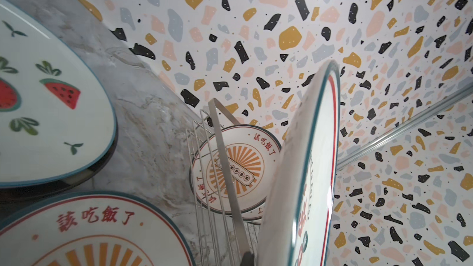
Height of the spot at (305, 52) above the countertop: 35.0 cm
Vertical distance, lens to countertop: 23.0 cm
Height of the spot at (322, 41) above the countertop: 40.7 cm
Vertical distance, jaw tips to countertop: 18.3 cm
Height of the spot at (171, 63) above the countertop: 3.3 cm
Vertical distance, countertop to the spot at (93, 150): 2.7 cm
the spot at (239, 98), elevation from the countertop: 11.6 cm
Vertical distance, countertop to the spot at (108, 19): 0.0 cm
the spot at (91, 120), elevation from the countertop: 2.4 cm
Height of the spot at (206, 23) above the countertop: 16.2 cm
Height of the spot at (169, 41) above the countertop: 6.6 cm
